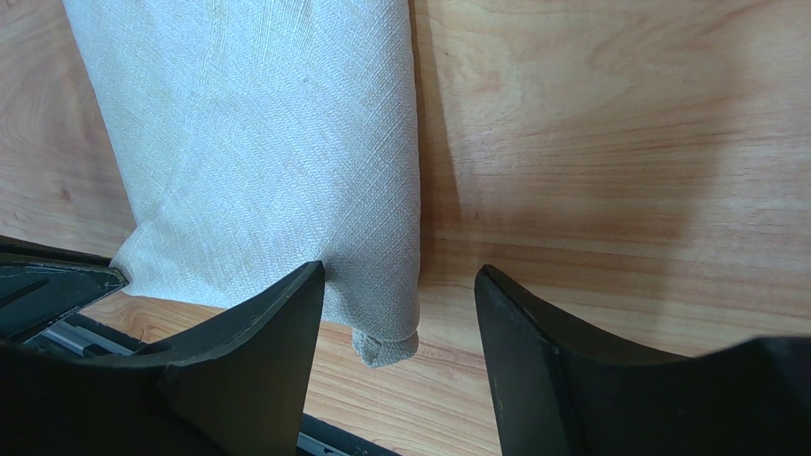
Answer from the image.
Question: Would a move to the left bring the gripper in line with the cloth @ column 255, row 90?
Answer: Yes.

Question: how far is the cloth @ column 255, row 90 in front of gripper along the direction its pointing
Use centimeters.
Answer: 7.6 cm.

